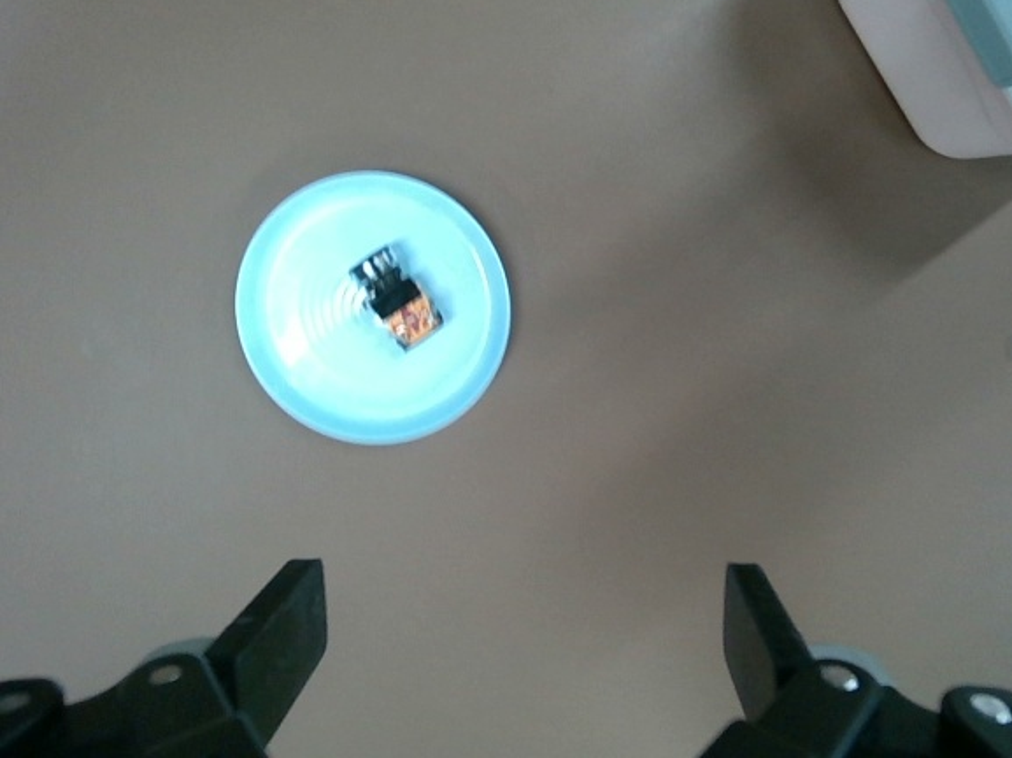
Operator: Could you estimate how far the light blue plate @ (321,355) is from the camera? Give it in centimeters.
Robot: 48.0 cm
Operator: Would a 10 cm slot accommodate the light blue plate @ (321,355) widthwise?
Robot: No
